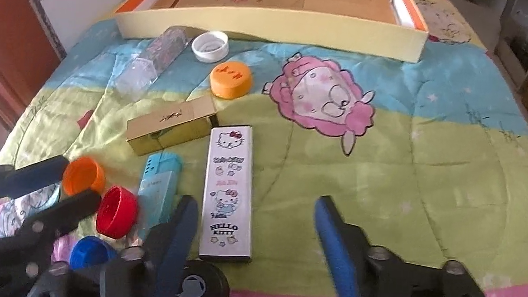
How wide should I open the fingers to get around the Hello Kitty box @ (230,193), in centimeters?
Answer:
2.5 centimeters.
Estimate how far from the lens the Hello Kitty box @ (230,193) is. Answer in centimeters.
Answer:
13.4 centimeters.
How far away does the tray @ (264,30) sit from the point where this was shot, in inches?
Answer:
8.5 inches.
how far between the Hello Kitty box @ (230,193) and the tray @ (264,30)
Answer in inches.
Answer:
5.7 inches.
